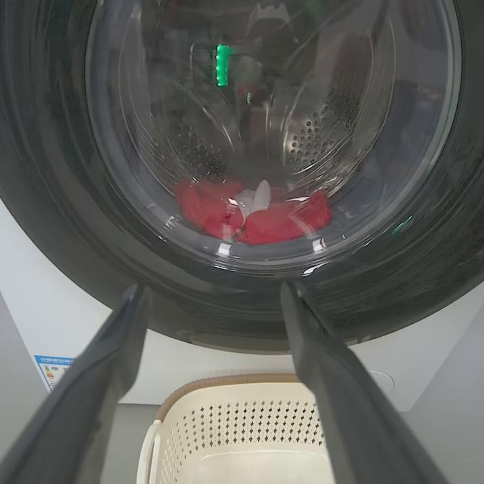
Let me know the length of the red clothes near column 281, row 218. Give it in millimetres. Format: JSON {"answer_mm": 105}
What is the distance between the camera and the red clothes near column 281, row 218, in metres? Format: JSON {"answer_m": 0.386}
